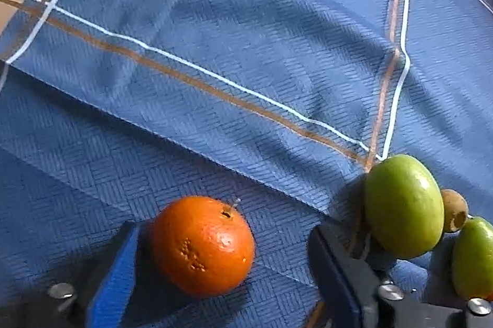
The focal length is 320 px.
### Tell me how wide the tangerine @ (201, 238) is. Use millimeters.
~37 millimeters.

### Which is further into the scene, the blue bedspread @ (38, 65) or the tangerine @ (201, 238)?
The blue bedspread.

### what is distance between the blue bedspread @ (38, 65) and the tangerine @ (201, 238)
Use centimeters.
~11.3 centimeters.

